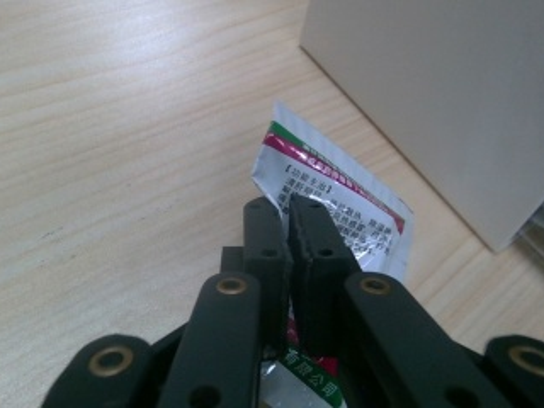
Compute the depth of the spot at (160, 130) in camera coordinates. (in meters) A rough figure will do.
Around 0.14 m.
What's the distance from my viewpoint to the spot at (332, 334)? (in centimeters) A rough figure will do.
Depth: 8 cm.
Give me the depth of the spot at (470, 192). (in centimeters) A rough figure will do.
Looks like 13 cm.
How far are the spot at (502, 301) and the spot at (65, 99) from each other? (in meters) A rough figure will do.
Somewhere around 0.17 m.
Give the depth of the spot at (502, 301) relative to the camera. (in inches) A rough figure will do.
5 in from the camera.
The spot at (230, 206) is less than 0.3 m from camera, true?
yes
